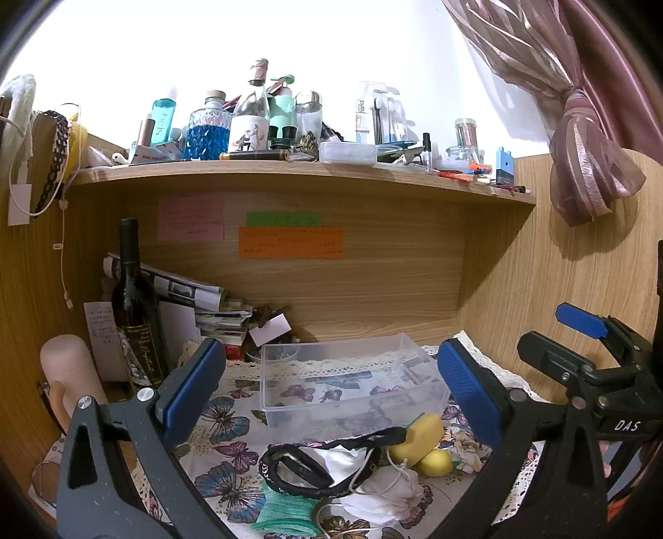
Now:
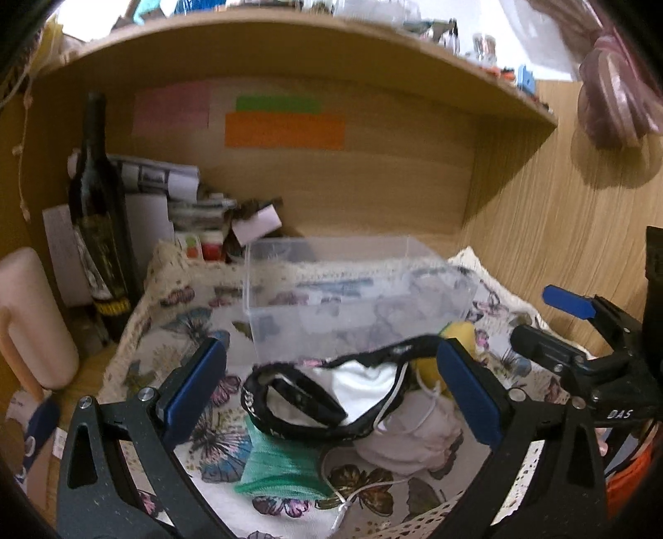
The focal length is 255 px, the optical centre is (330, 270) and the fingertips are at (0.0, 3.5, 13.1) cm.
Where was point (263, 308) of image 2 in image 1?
[277, 399]
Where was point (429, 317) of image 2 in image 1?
[418, 402]
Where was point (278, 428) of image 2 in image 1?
[284, 488]
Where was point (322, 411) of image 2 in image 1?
[316, 478]
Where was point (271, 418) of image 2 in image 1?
[280, 482]
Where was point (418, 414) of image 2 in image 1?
[386, 482]
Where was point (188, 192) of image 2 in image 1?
[212, 305]
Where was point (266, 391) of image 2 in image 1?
[276, 464]
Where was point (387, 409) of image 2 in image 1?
[358, 478]
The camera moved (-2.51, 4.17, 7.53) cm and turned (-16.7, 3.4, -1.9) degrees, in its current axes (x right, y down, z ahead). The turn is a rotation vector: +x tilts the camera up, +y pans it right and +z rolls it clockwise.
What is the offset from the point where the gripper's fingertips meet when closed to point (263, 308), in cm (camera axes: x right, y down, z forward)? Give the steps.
In image 1: (277, 399)
Lens distortion: too large to triangulate
Estimated depth ~ 21.0 cm
Right of the camera ~ -5.6 cm
Down from the camera ~ 3.3 cm
Offset = (right, down, depth) - fingertips = (-5.6, 3.3, 21.0) - (0.0, 3.5, 13.1) = (-5.6, -0.2, 7.9) cm
Between the fingers? no
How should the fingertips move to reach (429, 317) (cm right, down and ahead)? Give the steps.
In image 1: (418, 402)
Lens distortion: too large to triangulate
Estimated depth ~ 25.9 cm
Right of the camera ~ 10.8 cm
Down from the camera ~ 5.2 cm
Offset = (right, down, depth) - fingertips = (10.8, 5.2, 25.9) - (0.0, 3.5, 13.1) = (10.8, 1.7, 12.8) cm
Between the fingers? no
